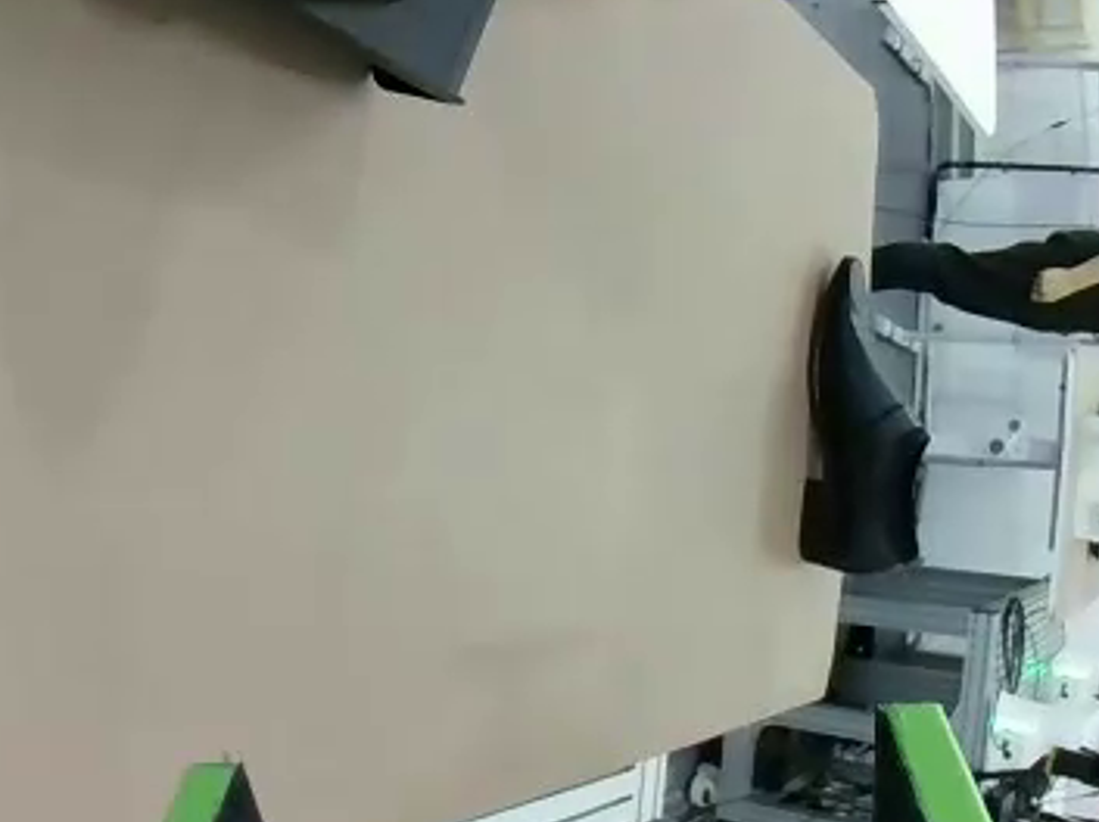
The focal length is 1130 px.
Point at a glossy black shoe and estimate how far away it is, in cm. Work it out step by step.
Position in the image: (863, 490)
Edge pixels: (809, 413), (912, 419)
Span in pixels = sqrt((912 - 809)^2 + (419 - 413)^2) = 103 px
Real span: about 8.9 cm
Depth = focal length * real span / span in pixels = 1130 * 8.9 / 103 = 97.6 cm
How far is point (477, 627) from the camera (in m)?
0.60
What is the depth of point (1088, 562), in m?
2.47
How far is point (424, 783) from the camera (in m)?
0.58
